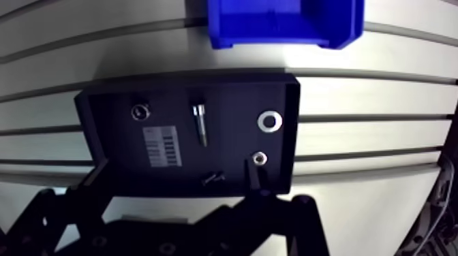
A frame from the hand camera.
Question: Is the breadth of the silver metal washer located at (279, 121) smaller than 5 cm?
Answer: yes

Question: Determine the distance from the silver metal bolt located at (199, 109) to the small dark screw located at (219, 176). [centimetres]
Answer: about 8.5 cm

